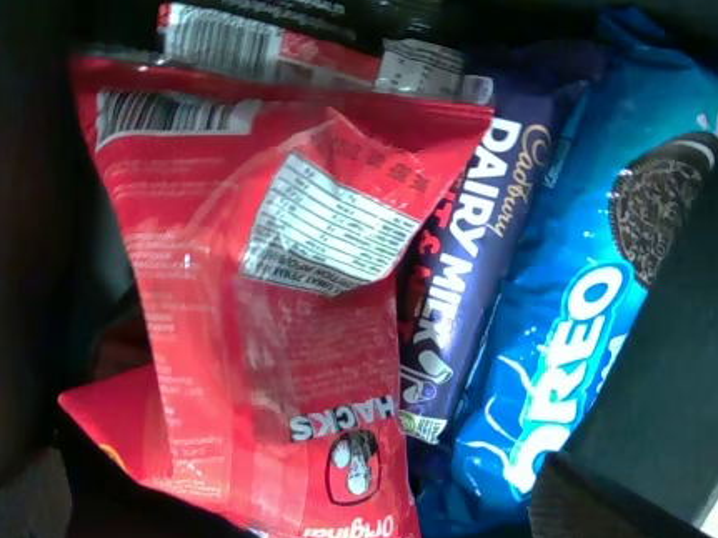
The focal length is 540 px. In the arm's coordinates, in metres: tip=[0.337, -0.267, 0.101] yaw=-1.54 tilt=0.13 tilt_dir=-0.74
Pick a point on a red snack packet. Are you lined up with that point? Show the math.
Red snack packet: pixel (279, 184)
Spot straight below the gripper: (281, 388)
Gap right in the image ≈ 0.000 m
Gap up in the image ≈ 0.044 m
Image right, in the arm's axes = (cos(yaw), sin(yaw)) = (cos(-1.54), sin(-1.54)) = (0.031, -1.000)
Image up, in the arm's axes = (-sin(yaw), cos(yaw)) = (1.000, 0.031)
Move = gap right × image right + gap up × image up = 0.000 × (0.031, -1.000) + 0.044 × (1.000, 0.031) = (0.044, 0.001) m
Goal = tip + move = (0.337, -0.267) + (0.044, 0.001) = (0.381, -0.266) m
Length of the move = √(0.044² + 0.001²) = 0.044 m
Lined up (within 0.02 m)? 0.044 ≥ 0.02, so no
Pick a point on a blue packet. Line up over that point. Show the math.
Blue packet: pixel (663, 105)
Spot straight below the gripper: (281, 388)
Gap right in the image ≈ 0.102 m
Gap up in the image ≈ 0.060 m
Image right, in the arm's axes = (cos(yaw), sin(yaw)) = (cos(-1.54), sin(-1.54)) = (0.031, -1.000)
Image up, in the arm's axes = (-sin(yaw), cos(yaw)) = (1.000, 0.031)
Move = gap right × image right + gap up × image up = 0.102 × (0.031, -1.000) + 0.060 × (1.000, 0.031) = (0.063, -0.100) m
Goal = tip + move = (0.337, -0.267) + (0.063, -0.100) = (0.400, -0.367) m
Length of the move = √(0.063² + (-0.100)²) = 0.118 m
Already lined up (within 0.02 m)? 0.118 ≥ 0.02, so no
